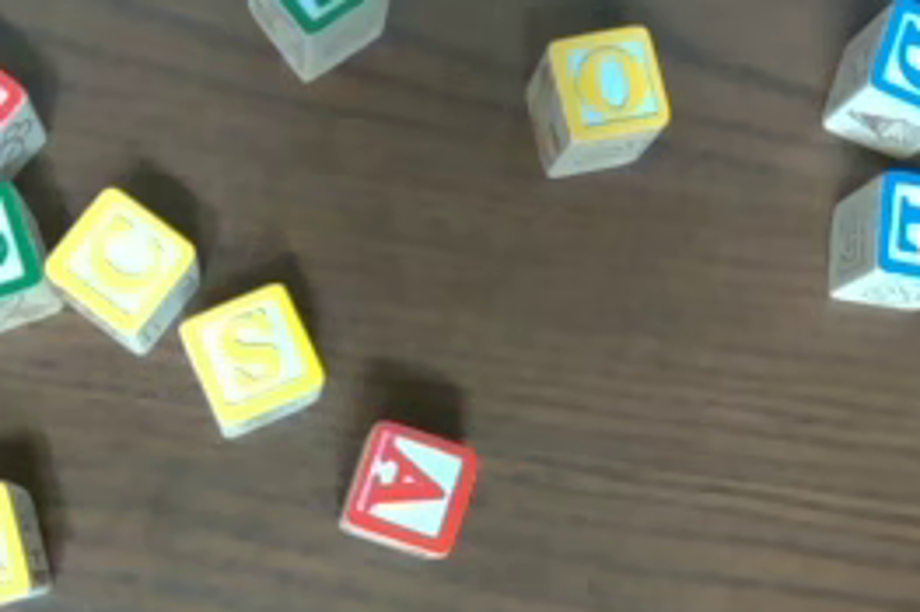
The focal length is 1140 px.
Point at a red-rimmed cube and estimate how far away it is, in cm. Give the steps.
Pixel: (407, 491)
Edges: (392, 548), (429, 435)
Size in the image = √((429 - 392)² + (548 - 435)²) = 119 px
Physical size ≈ 3.1 cm
Depth = focal length × physical size / size in the image = 1140 × 3.1 / 119 = 29.7 cm
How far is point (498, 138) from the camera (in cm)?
34.0
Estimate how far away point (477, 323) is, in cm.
33.5
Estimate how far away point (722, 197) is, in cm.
34.5
